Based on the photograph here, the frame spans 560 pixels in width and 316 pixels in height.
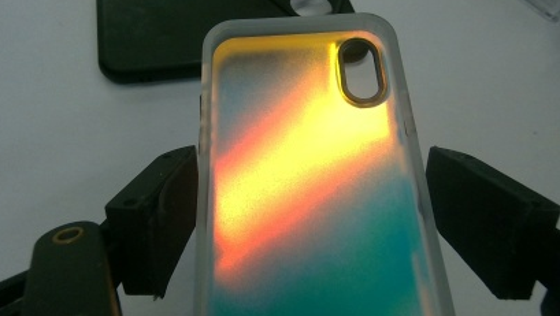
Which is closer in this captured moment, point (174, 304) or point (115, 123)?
point (174, 304)

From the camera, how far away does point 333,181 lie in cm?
8.5

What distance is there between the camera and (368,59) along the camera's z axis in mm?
204

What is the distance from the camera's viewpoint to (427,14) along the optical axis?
235 millimetres

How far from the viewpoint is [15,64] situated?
0.523ft

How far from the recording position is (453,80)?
209 millimetres

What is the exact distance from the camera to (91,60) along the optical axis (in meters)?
0.168

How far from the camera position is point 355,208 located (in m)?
0.083

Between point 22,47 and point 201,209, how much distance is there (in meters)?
0.164

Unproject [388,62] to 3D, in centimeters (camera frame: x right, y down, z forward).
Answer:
(3.4, -3.0, 9.4)

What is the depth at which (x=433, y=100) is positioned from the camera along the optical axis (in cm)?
19.8

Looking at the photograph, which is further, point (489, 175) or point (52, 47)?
point (52, 47)

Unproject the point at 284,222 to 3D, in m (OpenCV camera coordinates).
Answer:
(0.001, 0.018, 0.083)

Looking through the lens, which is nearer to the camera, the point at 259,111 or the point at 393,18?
the point at 259,111

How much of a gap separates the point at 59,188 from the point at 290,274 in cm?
12.2

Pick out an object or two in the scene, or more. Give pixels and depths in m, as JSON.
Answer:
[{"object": "iridescent phone case", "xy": [312, 181], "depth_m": 0.086}]

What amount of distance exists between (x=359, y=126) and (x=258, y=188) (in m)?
0.035

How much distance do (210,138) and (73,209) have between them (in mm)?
91
